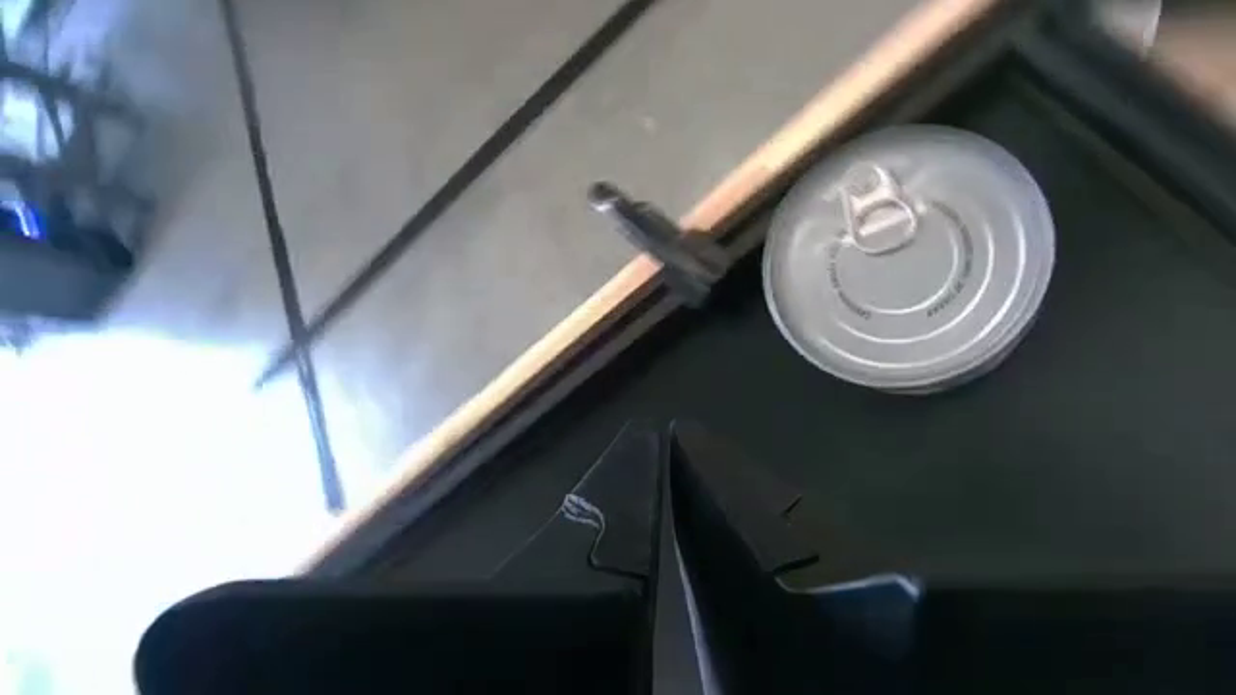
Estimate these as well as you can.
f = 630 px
What would you say the width of the silver-lidded tin is (centimetres)? Just the number. 8.6
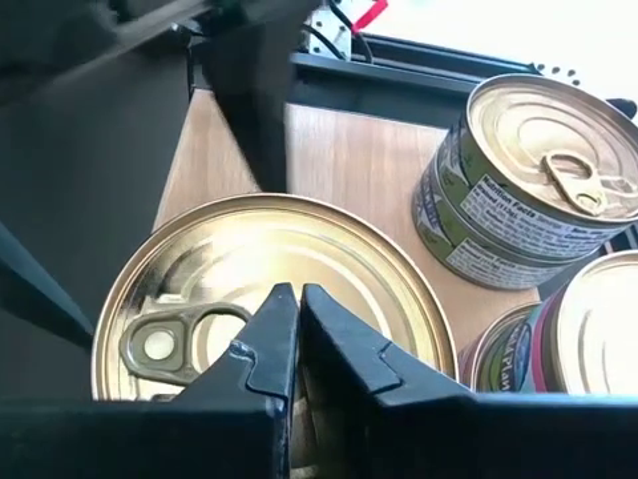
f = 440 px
What would you say the width of the gold-lidded tin located at (553, 174) is (centimetres)? Just the number. 7.7
